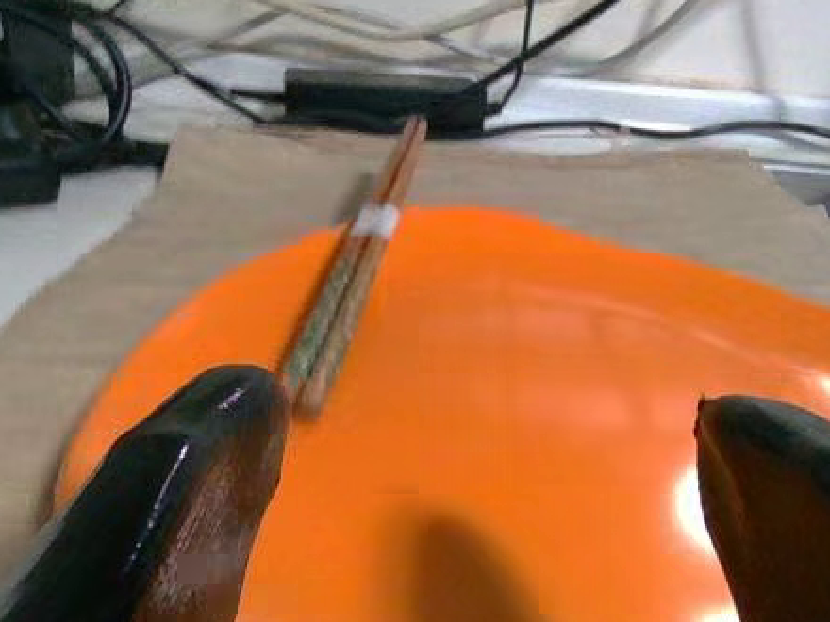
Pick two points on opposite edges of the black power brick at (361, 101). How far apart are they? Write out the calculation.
True span: about 13.5 cm
Opposite edges: (283, 96), (485, 109)
Apparent span = sqrt((485 - 283)^2 + (109 - 96)^2) = 202 px
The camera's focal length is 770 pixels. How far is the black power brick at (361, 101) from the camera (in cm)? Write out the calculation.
Depth = focal length * true span / apparent span = 770 * 13.5 / 202 = 51.5 cm
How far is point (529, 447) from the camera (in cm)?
18.2
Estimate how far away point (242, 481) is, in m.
0.087
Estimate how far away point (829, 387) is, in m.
0.220
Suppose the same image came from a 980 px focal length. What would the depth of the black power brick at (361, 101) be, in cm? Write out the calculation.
Depth = focal length * true span / apparent span = 980 * 13.5 / 202 = 65.5 cm
